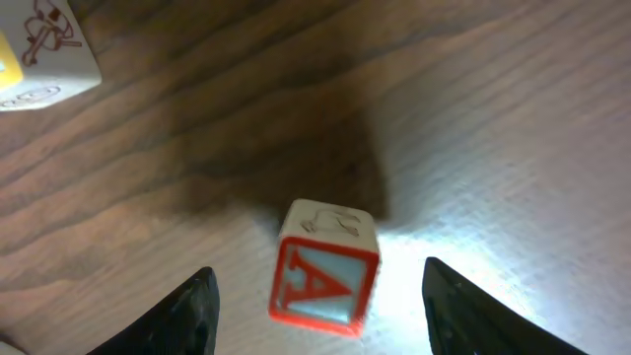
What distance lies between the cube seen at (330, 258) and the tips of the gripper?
1.4 centimeters.
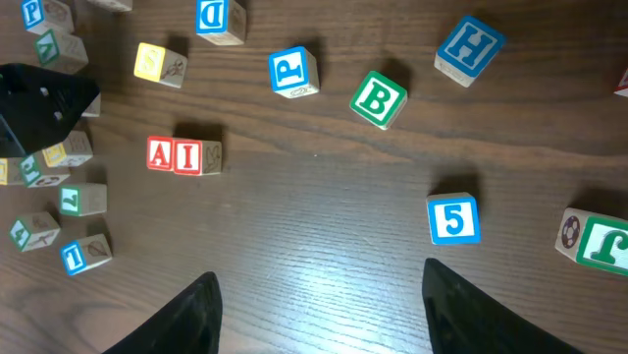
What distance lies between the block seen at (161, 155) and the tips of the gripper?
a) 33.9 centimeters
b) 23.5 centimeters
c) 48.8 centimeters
b
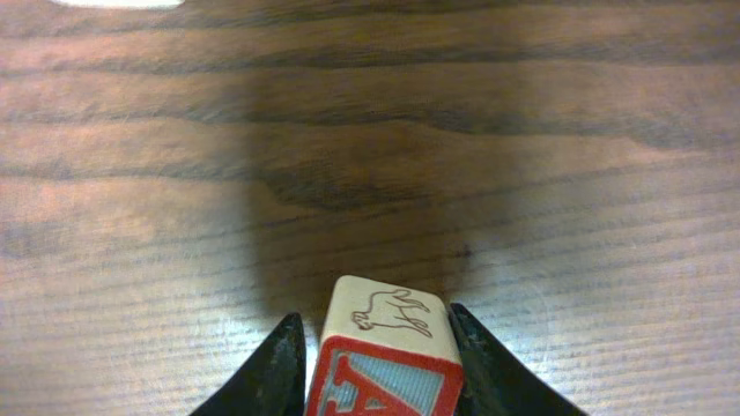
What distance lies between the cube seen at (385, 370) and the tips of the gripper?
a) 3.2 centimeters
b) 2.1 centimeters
b
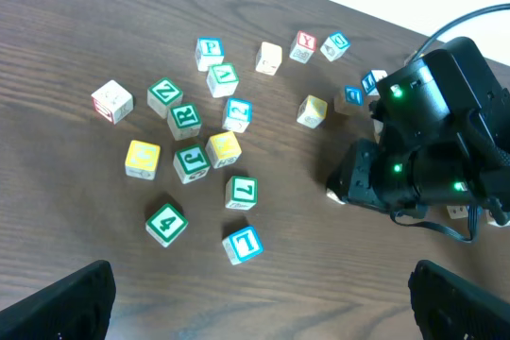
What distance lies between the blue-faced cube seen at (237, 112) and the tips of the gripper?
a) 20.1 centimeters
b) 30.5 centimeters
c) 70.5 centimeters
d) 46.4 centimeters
b
